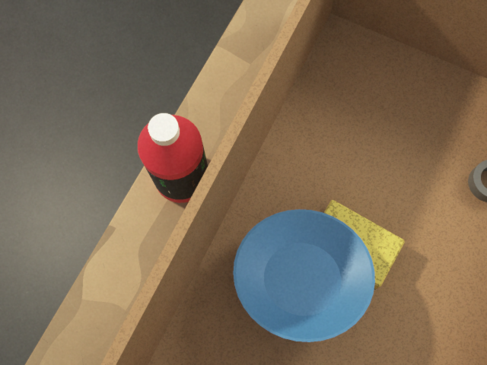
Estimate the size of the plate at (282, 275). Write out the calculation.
Actual size: about 15.2 cm
Endpoints: (233, 275), (374, 275)
Apparent size = 374 - 233 = 141 px
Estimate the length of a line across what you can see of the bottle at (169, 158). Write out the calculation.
Actual size: about 6.4 cm
Endpoints: (147, 170), (202, 143)
Apparent size = sqrt((202 - 147)^2 + (170 - 143)^2) = 61 px
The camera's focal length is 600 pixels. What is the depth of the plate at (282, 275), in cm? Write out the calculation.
Depth = focal length * actual size / apparent size = 600 * 15.2 / 141 = 64.7 cm
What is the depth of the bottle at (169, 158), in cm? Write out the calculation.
Depth = focal length * actual size / apparent size = 600 * 6.4 / 61 = 63.0 cm
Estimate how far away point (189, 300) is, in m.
0.707
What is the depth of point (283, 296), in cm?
65.7
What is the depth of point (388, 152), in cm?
75.6
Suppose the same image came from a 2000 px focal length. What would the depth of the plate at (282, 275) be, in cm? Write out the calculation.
Depth = focal length * actual size / apparent size = 2000 * 15.2 / 141 = 215.6 cm
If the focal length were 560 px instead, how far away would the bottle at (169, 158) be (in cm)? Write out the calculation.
Depth = focal length * actual size / apparent size = 560 * 6.4 / 61 = 58.8 cm
